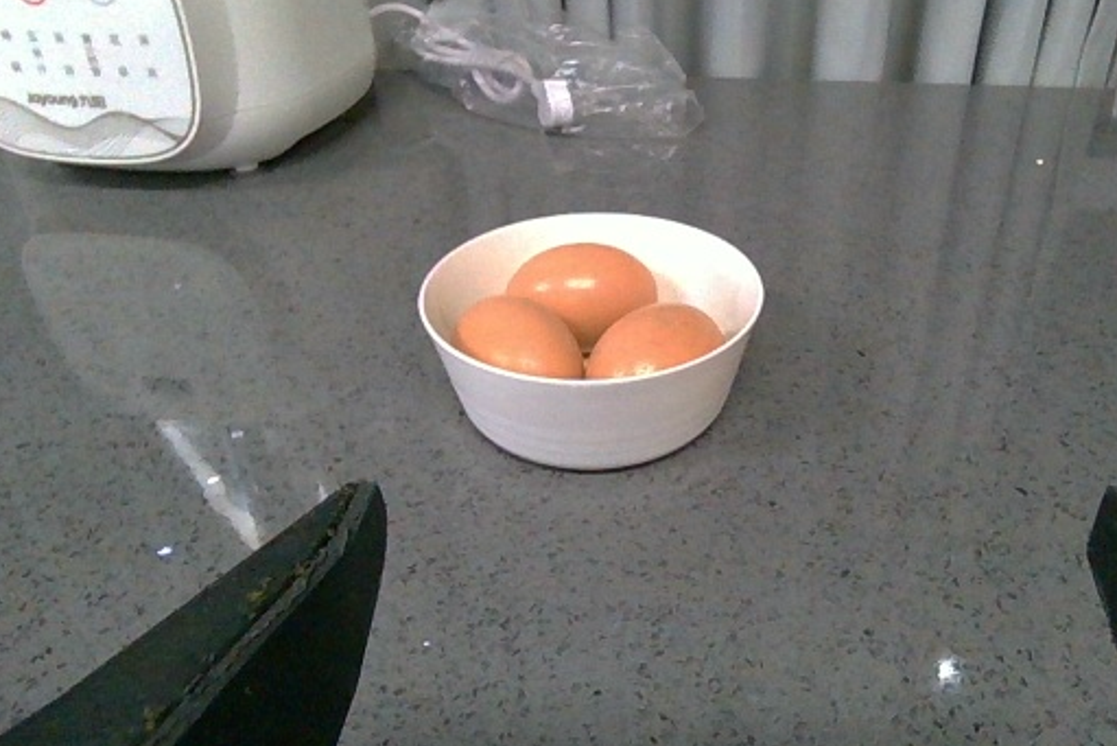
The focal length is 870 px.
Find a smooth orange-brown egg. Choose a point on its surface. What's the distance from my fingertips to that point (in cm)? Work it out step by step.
Where the fingertips would meet: at (720, 512), depth ≈ 10.0 cm
Smooth orange-brown egg: at (659, 337), depth ≈ 28.3 cm
Ahead = object depth - fingertip depth = 28.3 - 10.0 = 18.3 cm
Right of the fingertips ≈ -0.6 cm
Down from the fingertips ≈ -1.6 cm
Straight-line distance = sqrt(ahead^2 + right^2 + down^2) = sqrt(18.3^2 + (-0.6)^2 + (-1.6)^2) = 18.4 cm
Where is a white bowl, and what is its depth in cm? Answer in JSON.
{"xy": [580, 425], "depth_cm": 27.1}
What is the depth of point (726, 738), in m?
0.21
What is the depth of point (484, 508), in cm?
27.8
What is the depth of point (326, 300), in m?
0.39
